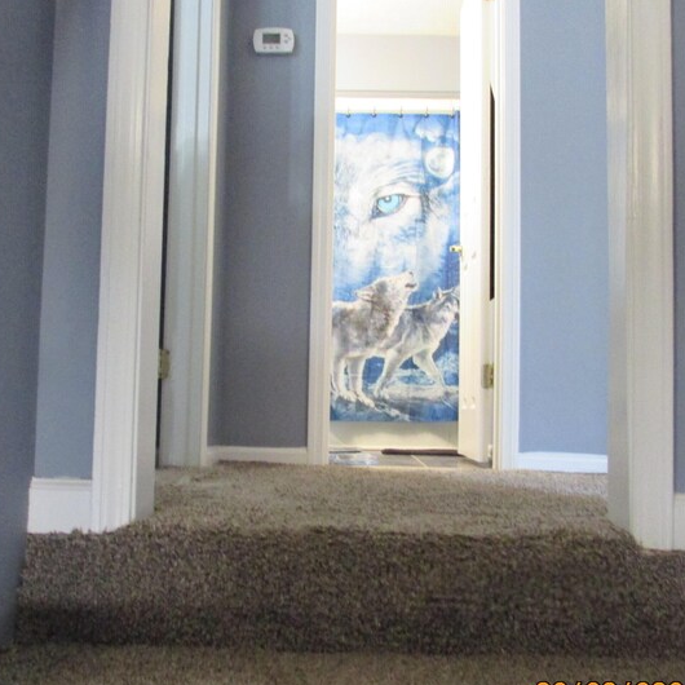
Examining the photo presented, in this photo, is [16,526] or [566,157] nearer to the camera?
[16,526]

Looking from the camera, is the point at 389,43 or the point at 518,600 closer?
the point at 518,600

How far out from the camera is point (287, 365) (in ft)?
7.40

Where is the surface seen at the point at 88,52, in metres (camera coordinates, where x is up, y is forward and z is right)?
(0.49, 1.15, -0.43)

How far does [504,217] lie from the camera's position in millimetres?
2363

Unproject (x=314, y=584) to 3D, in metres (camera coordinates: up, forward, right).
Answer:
(-0.37, 1.00, -0.04)

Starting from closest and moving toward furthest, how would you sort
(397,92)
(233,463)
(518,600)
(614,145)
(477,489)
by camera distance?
(518,600), (614,145), (477,489), (233,463), (397,92)

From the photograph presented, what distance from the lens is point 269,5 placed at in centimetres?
236

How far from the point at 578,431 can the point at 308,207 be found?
1.21 metres

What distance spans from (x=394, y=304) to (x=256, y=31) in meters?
1.95

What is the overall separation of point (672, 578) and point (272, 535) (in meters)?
0.61

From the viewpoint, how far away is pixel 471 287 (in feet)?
9.08

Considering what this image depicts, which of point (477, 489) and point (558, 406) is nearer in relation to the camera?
point (477, 489)

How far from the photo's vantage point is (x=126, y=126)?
111 cm

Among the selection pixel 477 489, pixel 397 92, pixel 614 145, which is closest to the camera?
pixel 614 145

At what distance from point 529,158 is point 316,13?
35.6 inches

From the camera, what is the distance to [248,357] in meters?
2.26

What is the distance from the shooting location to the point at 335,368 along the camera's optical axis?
3.95 metres

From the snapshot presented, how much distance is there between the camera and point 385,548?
1013mm

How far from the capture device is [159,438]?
1.95m

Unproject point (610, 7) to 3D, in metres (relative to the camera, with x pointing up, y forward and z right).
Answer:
(0.60, 1.20, 0.48)

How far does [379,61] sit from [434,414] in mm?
2228

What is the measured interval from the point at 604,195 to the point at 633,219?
1.34m
